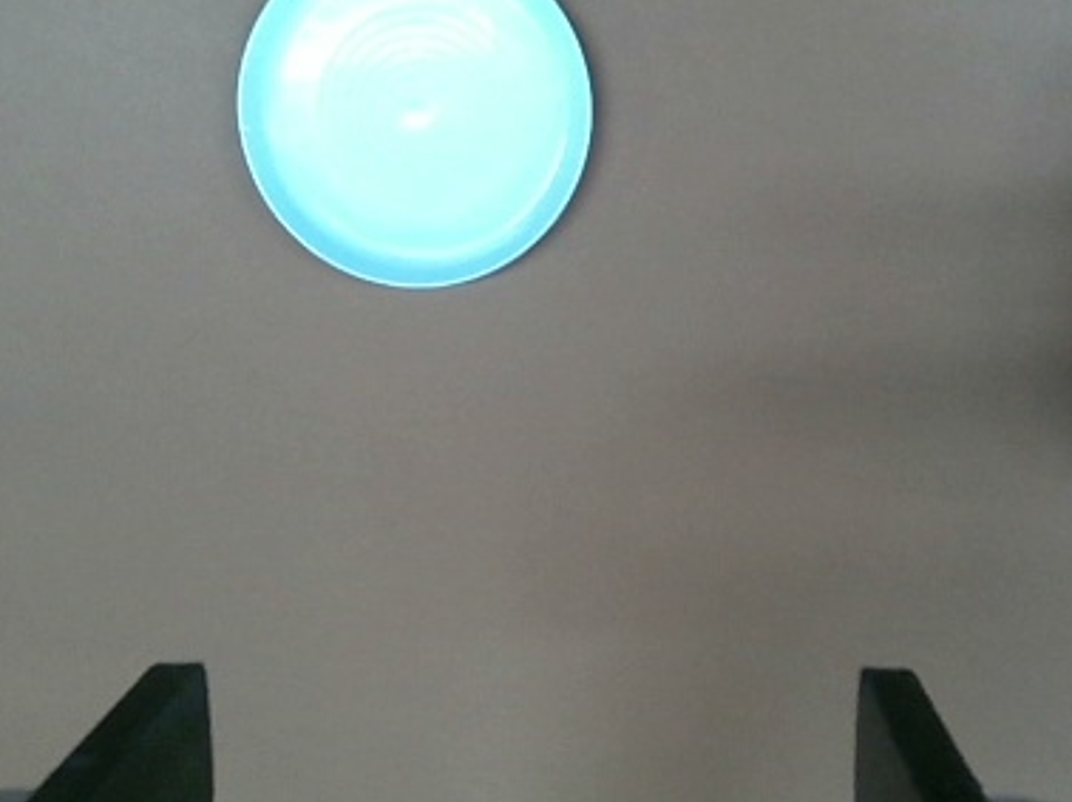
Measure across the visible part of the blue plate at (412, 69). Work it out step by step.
True size ≈ 18.4 cm
Edge pixels: (239, 107), (591, 107)
Size in the image = 591 - 239 = 352 px
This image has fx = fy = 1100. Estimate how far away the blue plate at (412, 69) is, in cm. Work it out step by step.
Distance = focal length · true size / size in the image = 1100 · 18.4 / 352 = 57.5 cm
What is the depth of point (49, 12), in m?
0.584
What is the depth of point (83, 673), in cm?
65.8
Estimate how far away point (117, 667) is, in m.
0.657
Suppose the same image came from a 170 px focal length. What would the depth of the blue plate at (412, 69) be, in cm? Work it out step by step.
Distance = focal length · true size / size in the image = 170 · 18.4 / 352 = 8.9 cm
